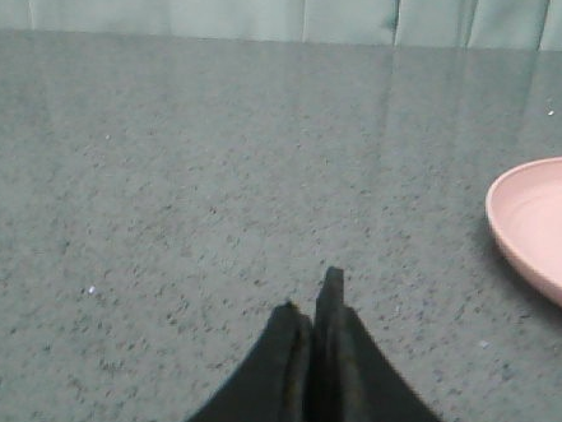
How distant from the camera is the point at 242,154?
0.48 metres

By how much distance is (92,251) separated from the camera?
0.35 m

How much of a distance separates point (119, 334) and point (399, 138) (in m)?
0.30

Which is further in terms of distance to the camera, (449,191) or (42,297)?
(449,191)

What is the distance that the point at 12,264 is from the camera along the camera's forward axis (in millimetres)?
343

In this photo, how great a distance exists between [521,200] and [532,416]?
17.1 cm

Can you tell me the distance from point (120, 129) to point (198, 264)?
0.687ft

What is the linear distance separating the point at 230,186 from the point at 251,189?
1.5 centimetres

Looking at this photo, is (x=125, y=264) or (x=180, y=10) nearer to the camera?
(x=125, y=264)

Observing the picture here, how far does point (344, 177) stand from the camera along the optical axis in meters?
0.45

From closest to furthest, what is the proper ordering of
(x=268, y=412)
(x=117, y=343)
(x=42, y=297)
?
(x=268, y=412) → (x=117, y=343) → (x=42, y=297)

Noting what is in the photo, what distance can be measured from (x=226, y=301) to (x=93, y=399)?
80 millimetres

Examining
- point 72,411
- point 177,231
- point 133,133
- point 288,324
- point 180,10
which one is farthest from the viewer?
point 180,10

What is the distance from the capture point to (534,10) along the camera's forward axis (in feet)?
2.57

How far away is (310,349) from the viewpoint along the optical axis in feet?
0.39

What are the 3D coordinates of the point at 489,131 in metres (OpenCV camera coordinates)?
(0.182, -0.069, 0.534)

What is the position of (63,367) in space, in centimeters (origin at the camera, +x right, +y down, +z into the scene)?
(-9.3, 6.7, 27.6)

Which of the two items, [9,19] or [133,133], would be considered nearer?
[133,133]

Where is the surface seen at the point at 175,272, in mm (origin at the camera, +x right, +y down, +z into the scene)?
(-56, 33, 339)

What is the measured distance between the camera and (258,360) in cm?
9.9

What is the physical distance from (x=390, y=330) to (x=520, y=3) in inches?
24.77

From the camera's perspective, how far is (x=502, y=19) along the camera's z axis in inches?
30.98

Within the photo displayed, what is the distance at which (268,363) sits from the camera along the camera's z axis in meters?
0.10
